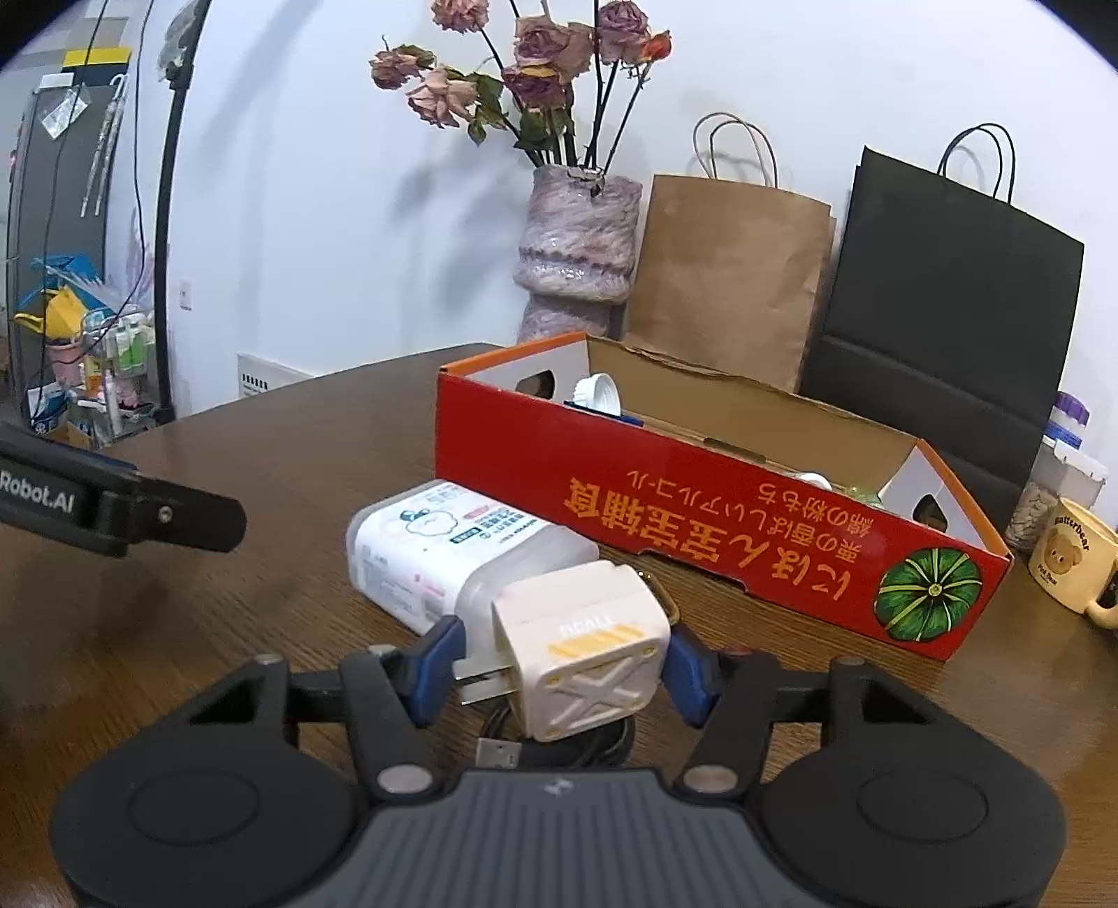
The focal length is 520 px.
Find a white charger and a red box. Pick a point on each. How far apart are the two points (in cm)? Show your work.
White charger: at (584, 635), depth: about 12.0 cm
Red box: at (697, 487), depth: about 24.4 cm
Gap in the image plane: about 7.1 cm
Depth gap = 24.4 - 12.0 = 12.4 cm
Total distance = sqrt(gap in the image plane^2 + depth gap^2) = sqrt(7.1^2 + 12.4^2) = 14.3 cm
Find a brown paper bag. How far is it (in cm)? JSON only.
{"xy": [731, 256], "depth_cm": 48.2}
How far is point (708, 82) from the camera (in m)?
0.46
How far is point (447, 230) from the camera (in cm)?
70.2
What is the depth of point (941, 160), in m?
0.36
